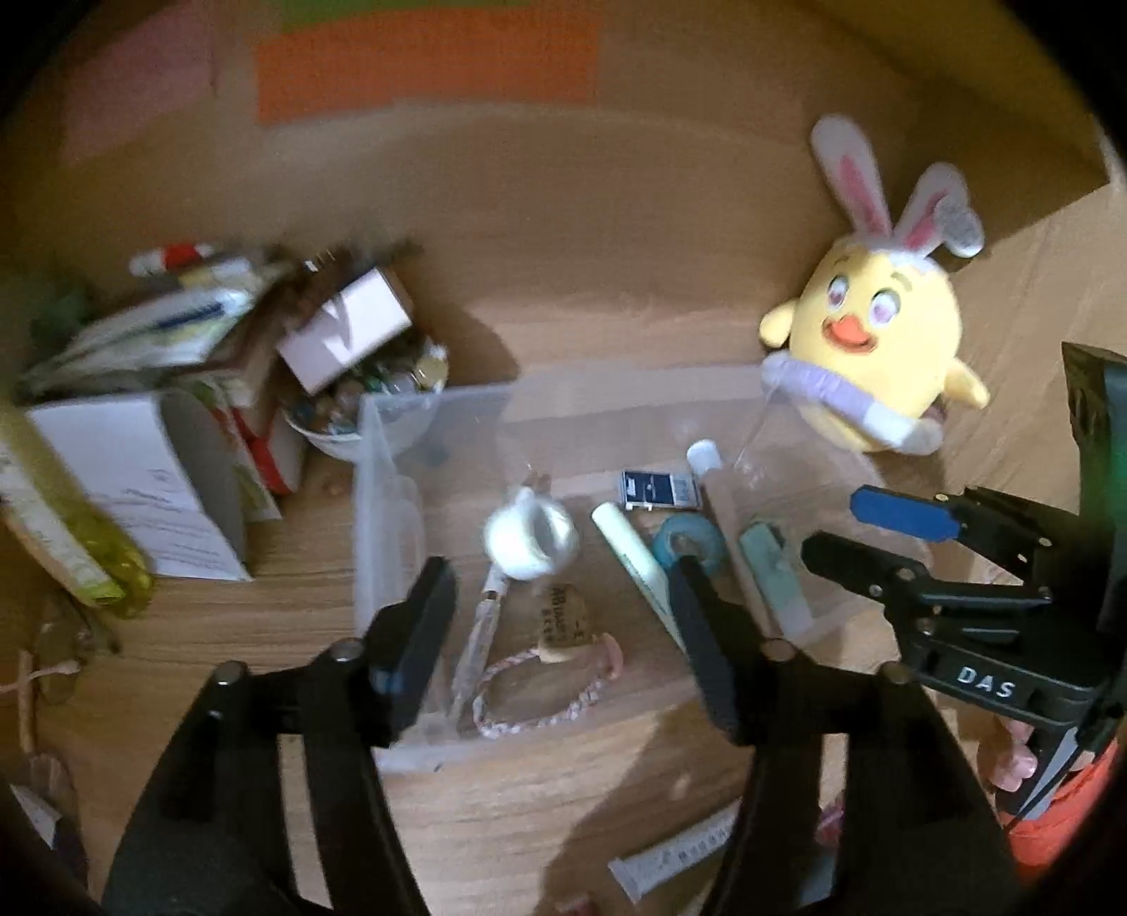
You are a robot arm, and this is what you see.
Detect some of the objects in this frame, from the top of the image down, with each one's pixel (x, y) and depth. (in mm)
white small box: [373, 309], 202 mm
yellow plush toy: [874, 335], 245 mm
white bowl: [403, 430], 210 mm
clear plastic bin: [433, 468], 237 mm
blue tape roll: [682, 533], 230 mm
white tube: [651, 580], 212 mm
teal plastic object: [779, 585], 202 mm
braided hair tie: [490, 727], 162 mm

